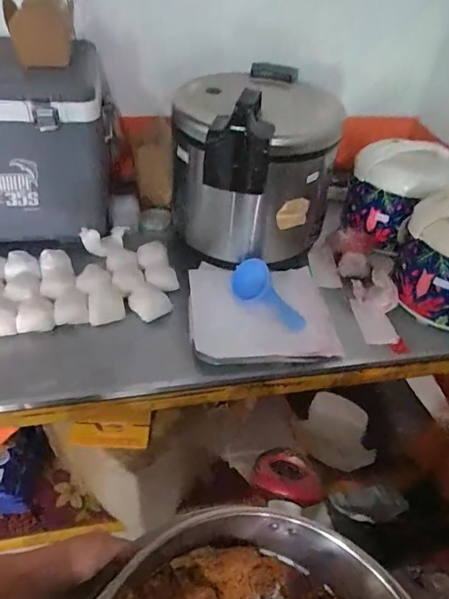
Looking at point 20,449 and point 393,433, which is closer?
point 20,449

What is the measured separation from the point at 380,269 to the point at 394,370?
25.2cm

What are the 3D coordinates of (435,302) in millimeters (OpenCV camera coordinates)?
(437, 5, 937)

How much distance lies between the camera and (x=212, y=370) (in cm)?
85.5

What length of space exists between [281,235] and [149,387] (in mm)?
456

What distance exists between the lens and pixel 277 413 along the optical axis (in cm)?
149.2

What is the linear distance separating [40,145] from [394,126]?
1.113m

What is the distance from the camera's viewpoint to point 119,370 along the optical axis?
85.9 centimetres

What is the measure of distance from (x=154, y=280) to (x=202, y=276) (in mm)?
110

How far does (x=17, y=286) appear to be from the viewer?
957mm

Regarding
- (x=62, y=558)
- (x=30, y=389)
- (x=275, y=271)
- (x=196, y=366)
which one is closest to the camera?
(x=62, y=558)

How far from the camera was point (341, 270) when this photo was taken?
1.103 m

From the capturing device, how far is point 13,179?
3.166ft

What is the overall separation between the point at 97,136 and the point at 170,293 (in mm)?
376

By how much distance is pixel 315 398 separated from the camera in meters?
1.455

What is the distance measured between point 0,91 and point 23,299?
42.3 centimetres

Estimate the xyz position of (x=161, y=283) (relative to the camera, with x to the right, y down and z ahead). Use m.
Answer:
(-0.142, -0.036, 1.024)

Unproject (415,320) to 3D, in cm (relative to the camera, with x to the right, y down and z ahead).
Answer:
(41.3, 4.5, 98.1)

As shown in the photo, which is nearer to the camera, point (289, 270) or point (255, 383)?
point (255, 383)

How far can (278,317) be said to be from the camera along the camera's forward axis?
930 mm

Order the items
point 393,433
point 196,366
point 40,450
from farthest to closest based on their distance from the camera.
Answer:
point 393,433, point 40,450, point 196,366

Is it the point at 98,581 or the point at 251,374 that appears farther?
the point at 251,374

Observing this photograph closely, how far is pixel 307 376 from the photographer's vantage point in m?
0.891
